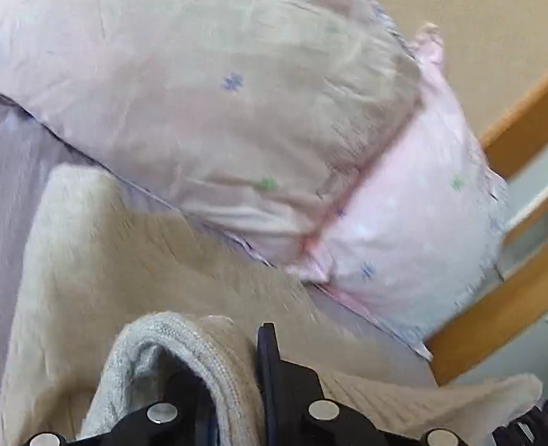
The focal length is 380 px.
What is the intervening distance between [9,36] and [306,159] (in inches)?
12.91

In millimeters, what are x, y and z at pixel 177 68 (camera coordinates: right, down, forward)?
(-80, -133, 302)

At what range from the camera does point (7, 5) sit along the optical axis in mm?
215

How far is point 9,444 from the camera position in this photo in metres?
0.10

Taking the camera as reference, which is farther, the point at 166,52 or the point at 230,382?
the point at 166,52

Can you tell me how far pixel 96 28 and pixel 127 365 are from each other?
27.1cm

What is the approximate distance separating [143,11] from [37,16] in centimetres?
8.9

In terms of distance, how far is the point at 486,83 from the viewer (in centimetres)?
61.4

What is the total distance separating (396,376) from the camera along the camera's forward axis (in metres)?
0.59

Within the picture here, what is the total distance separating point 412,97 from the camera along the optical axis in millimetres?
496

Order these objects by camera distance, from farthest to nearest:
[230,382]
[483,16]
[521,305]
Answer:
[521,305] → [483,16] → [230,382]

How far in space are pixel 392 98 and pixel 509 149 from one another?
0.46 m

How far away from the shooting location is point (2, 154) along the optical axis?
0.24 metres

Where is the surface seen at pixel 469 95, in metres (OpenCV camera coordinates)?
(0.371, -0.240, 0.627)

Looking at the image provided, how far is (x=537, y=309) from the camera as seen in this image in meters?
1.62

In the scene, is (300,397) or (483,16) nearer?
(300,397)

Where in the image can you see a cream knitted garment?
(121, 272)

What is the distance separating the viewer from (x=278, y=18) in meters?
0.33
